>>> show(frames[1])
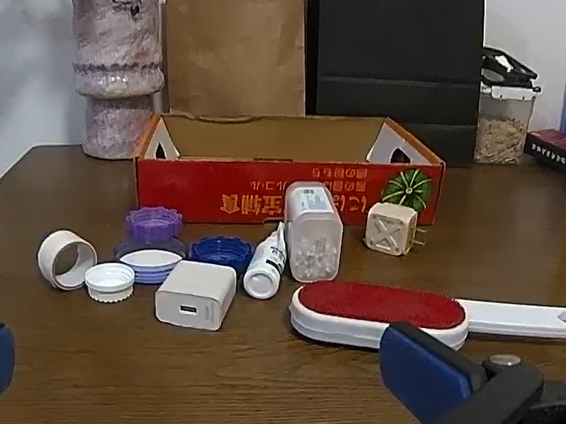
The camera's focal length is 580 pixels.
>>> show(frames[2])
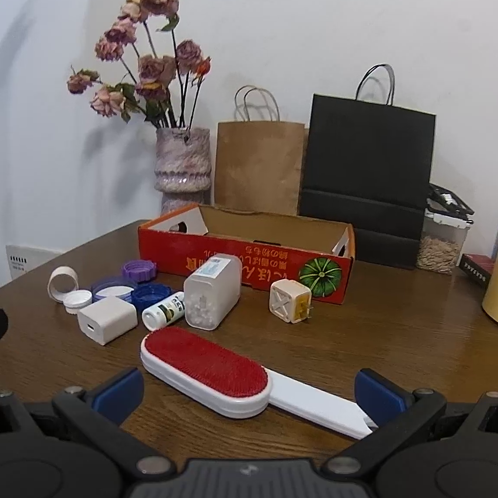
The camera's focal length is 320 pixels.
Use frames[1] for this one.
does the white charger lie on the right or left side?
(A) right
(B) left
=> (B) left
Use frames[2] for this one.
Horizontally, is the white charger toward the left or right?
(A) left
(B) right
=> (A) left
